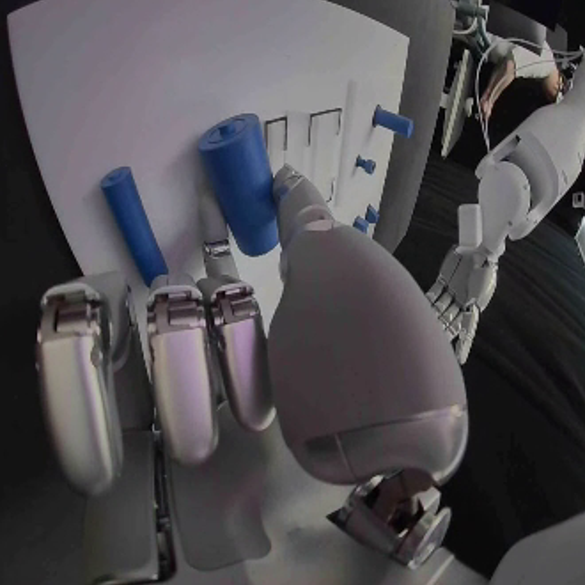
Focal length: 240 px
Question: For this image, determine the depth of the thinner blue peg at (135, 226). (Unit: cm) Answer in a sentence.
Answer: Seen from the camera, the thinner blue peg at (135, 226) lies at a depth of 9.2 centimeters.

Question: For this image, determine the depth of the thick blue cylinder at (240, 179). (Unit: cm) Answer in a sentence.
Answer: Seen from the camera, the thick blue cylinder at (240, 179) lies at a depth of 11.1 centimeters.

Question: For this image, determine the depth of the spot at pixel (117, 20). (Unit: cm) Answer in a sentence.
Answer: Seen from the camera, the spot at pixel (117, 20) lies at a depth of 5.3 centimeters.

